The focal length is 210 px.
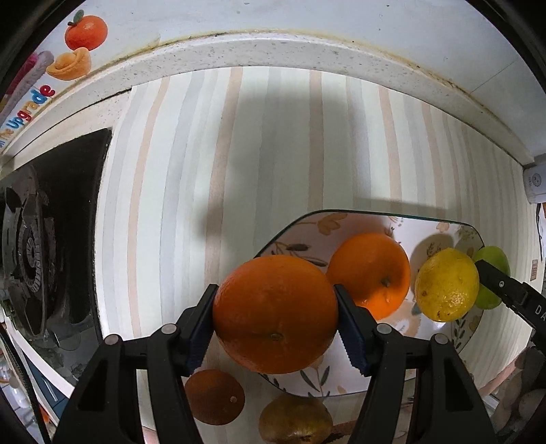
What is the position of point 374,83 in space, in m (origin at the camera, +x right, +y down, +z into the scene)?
(0.113, -0.166, 0.171)

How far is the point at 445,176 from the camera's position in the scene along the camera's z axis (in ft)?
0.56

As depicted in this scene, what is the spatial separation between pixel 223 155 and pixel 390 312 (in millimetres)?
180

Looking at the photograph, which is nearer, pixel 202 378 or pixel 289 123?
pixel 202 378

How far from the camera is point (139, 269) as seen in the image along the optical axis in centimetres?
16.5

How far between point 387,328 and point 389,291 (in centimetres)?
5.3

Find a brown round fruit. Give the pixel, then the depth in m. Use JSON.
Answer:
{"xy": [215, 396], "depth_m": 0.121}

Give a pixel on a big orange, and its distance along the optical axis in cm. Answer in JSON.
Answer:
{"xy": [274, 312], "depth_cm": 7.7}

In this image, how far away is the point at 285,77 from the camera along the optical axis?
17.1 cm

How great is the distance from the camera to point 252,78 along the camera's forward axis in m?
0.17

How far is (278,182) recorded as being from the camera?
6.65 inches

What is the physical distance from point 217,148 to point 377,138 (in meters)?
0.15

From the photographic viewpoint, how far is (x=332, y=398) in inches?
6.45

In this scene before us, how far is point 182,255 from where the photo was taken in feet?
0.55

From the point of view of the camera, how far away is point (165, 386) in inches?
1.62

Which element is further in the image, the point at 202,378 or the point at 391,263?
the point at 202,378

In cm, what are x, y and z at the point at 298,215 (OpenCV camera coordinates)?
(2.0, -1.3, 16.8)

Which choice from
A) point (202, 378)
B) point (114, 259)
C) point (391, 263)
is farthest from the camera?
point (114, 259)

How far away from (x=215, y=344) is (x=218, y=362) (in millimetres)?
21

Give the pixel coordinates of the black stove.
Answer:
(44, 239)

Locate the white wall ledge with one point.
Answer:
[273,48]

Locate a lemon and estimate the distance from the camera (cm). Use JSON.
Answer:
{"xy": [445, 285], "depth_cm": 10.9}

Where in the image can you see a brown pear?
[295,419]
